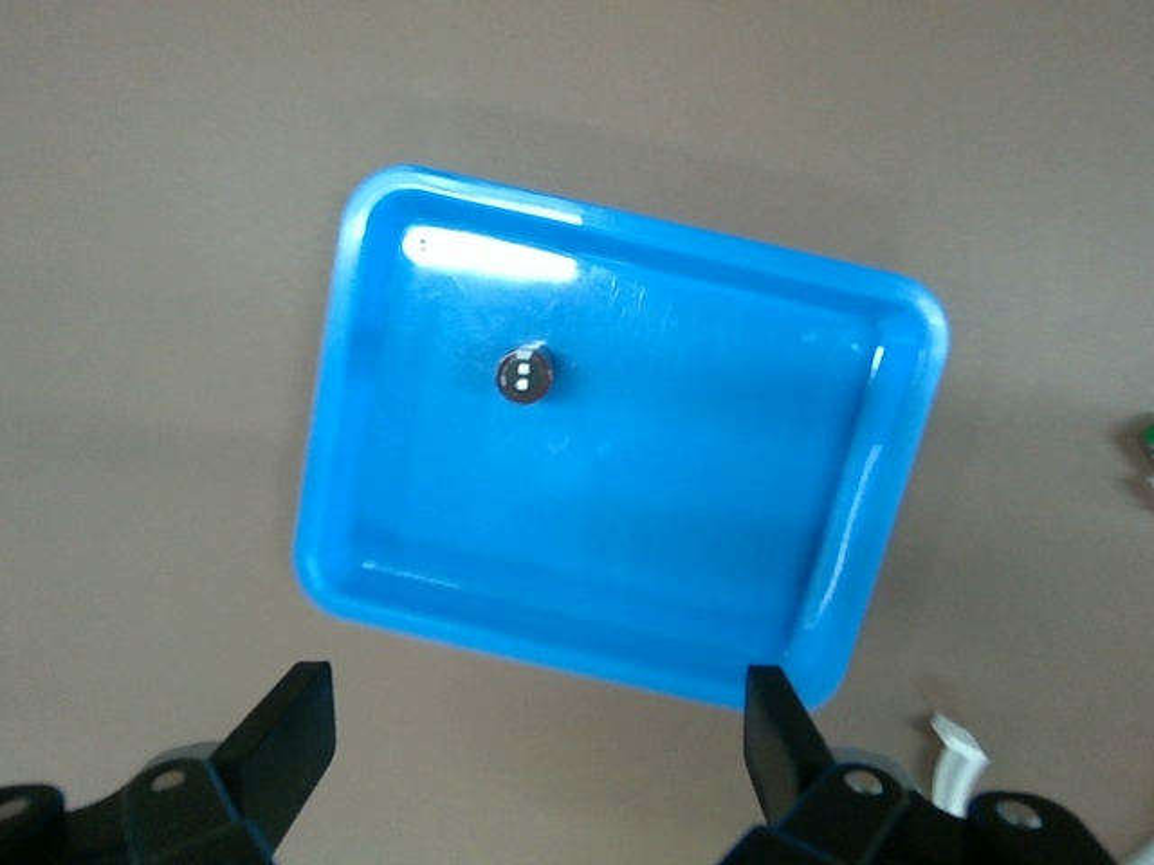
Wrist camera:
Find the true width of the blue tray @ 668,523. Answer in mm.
334
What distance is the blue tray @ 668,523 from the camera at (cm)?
43.0
